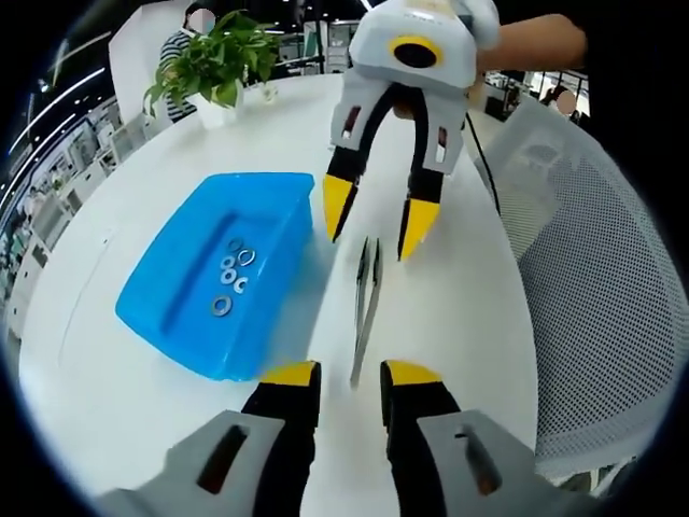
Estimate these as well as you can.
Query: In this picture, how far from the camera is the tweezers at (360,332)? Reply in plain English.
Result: It's about 0.153 m away.
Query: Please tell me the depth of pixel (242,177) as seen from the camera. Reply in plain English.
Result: I'd say 0.192 m.
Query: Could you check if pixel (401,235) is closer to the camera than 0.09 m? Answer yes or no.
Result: No
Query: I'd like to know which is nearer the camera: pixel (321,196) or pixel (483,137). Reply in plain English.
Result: Going with pixel (321,196).
